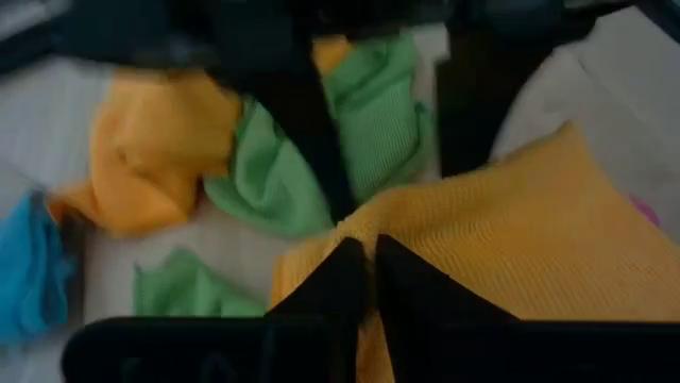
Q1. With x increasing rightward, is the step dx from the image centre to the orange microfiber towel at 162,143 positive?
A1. no

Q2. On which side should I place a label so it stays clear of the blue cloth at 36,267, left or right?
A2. right

